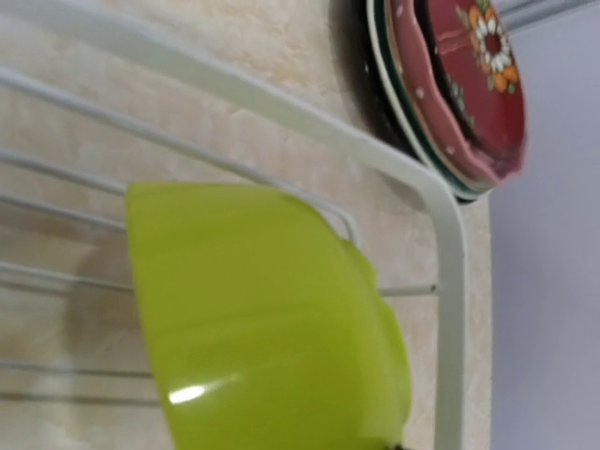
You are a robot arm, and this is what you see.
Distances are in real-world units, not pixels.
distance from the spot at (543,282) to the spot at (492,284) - 60 millimeters
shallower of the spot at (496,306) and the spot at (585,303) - The spot at (585,303)
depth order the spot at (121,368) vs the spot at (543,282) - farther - The spot at (543,282)
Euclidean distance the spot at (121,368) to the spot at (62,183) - 77 millimeters
